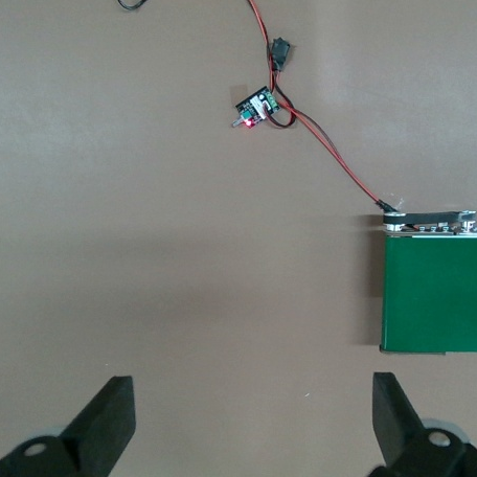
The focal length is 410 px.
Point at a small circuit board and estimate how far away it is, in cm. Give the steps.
Pixel: (253, 110)
Edges: (232, 124), (273, 96)
Apparent size = √((273 − 232)² + (124 − 96)²) = 50 px
Actual size ≈ 6.5 cm
Depth = focal length × actual size ÷ apparent size = 410 × 6.5 ÷ 50 = 53.3 cm
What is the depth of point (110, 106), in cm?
55.0
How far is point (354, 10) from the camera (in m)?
0.519
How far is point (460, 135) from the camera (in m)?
0.537
